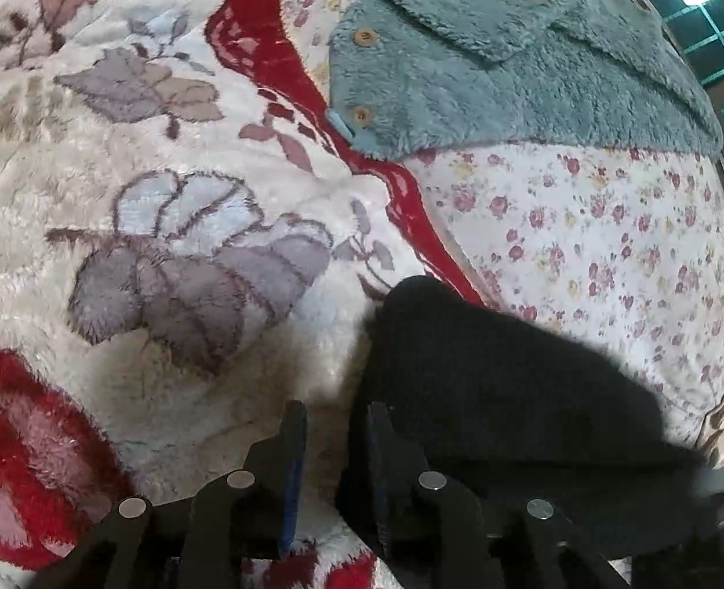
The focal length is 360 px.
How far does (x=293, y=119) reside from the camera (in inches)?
11.92

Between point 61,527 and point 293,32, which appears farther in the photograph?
point 293,32

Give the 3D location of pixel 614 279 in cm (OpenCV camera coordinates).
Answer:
(41.4, -3.5, 47.9)

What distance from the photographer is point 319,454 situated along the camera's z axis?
14.8 centimetres

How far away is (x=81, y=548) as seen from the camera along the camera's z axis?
42 millimetres

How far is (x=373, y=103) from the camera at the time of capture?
1.305 feet

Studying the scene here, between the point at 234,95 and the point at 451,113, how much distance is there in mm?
252

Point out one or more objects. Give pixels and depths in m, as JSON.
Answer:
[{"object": "floral quilt", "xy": [601, 240], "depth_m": 0.460}, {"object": "fuzzy leaf-pattern blanket", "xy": [178, 252], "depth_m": 0.154}]

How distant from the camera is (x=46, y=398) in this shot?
82 millimetres

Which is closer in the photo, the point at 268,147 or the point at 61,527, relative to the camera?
the point at 61,527

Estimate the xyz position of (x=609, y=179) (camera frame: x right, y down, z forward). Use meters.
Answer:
(0.376, -0.183, 0.427)

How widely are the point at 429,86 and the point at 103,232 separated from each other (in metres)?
0.392

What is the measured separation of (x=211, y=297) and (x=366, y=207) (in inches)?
6.37

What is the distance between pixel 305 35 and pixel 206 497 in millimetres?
512

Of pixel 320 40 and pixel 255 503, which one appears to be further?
pixel 320 40

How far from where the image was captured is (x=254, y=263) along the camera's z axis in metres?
0.162

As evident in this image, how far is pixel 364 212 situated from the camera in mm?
263

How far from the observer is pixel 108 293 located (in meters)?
0.121
